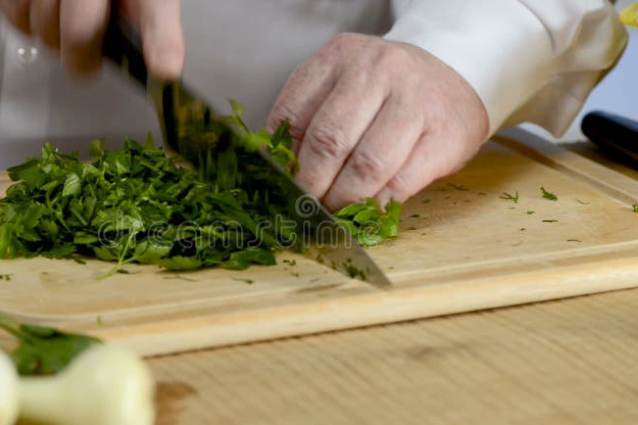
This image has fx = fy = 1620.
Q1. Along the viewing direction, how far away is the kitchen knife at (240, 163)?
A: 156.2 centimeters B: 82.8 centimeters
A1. B

